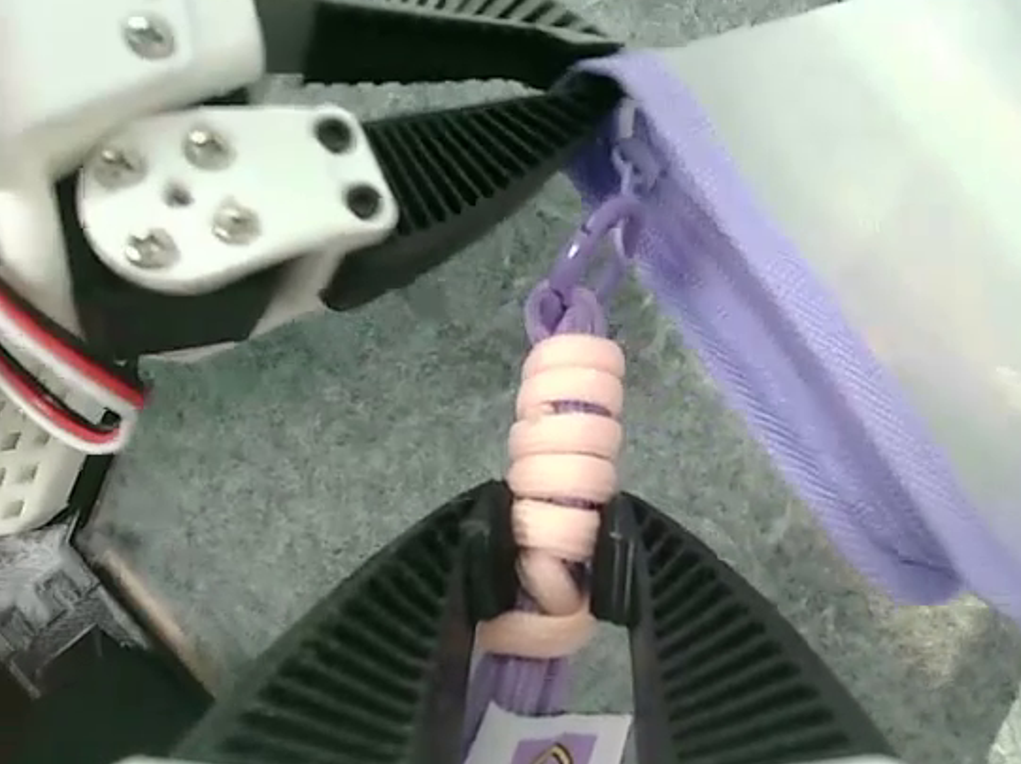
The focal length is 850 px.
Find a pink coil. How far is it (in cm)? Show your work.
Location: (565, 440)
Opposite edges: (531, 657), (583, 335)
Size in pixels = √((583 - 531)² + (657 - 335)²) = 326 px
True size ≈ 4.7 cm
Depth = focal length × true size / size in pixels = 850 × 4.7 / 326 = 12.3 cm
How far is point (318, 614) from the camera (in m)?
0.098
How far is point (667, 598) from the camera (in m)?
0.104
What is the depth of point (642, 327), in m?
0.271
